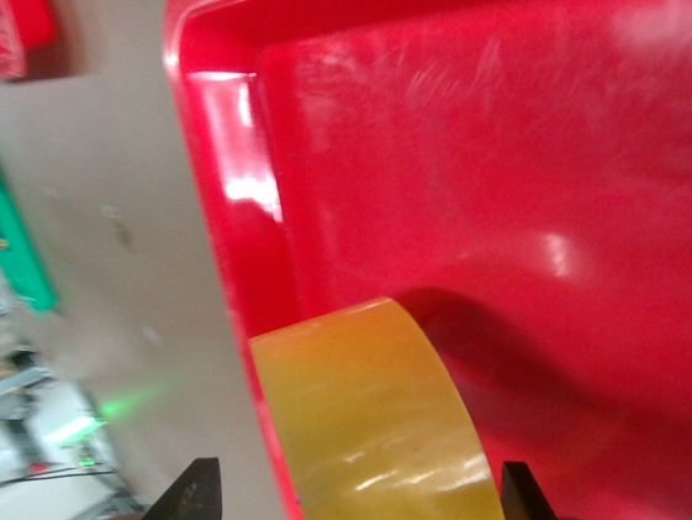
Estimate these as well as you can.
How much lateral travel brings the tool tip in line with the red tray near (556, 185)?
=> The left/right gap between the gripper fingers and the red tray near (556, 185) measures 54 millimetres to the right.
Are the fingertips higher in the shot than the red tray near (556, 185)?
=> No.
